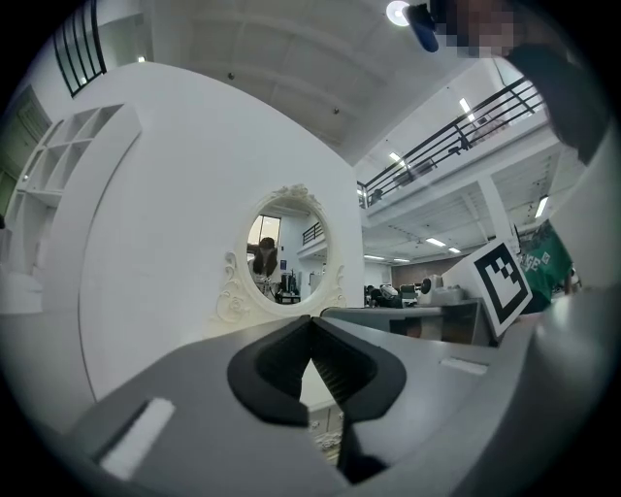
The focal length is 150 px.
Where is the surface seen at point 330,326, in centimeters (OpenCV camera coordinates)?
(1.4, 5.4, 9.2)

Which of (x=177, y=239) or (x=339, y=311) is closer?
(x=339, y=311)

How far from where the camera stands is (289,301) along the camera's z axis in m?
0.70

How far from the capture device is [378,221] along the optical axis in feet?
11.80

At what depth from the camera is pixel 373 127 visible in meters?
3.45

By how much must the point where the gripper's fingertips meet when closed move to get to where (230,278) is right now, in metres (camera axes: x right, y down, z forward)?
(-0.359, 0.082, 0.485)

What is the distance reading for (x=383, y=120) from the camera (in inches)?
123.08

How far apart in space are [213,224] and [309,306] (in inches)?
24.62

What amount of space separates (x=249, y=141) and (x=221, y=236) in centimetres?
69.5

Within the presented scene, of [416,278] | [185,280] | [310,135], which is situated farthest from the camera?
[416,278]

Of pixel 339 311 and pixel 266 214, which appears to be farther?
pixel 266 214

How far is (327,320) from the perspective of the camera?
0.326ft

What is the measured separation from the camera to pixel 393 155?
4031 millimetres

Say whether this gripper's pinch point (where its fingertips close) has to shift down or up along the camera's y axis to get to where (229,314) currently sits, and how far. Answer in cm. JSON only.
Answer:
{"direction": "down", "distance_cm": 23.6}

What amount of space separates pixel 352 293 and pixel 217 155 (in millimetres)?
1184

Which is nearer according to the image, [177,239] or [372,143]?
[177,239]

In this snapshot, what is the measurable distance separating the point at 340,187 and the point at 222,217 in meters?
0.85

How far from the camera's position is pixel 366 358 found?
0.187ft

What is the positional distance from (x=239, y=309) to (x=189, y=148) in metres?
0.98

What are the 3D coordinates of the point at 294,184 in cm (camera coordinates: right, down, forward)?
(-9.0, -37.2, 82.3)

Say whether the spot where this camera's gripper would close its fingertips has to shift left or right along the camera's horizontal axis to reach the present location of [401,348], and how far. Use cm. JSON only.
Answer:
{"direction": "right", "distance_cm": 3.8}

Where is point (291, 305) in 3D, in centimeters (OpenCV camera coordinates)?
(-8.8, 27.9, 67.5)

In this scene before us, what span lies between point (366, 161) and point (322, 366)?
568.9cm

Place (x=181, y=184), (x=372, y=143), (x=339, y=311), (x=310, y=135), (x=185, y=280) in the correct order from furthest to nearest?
(x=372, y=143), (x=310, y=135), (x=181, y=184), (x=185, y=280), (x=339, y=311)

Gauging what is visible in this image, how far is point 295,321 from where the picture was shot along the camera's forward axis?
9.8 cm

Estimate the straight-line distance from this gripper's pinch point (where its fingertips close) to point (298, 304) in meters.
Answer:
0.63

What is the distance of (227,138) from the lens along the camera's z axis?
76.1 centimetres
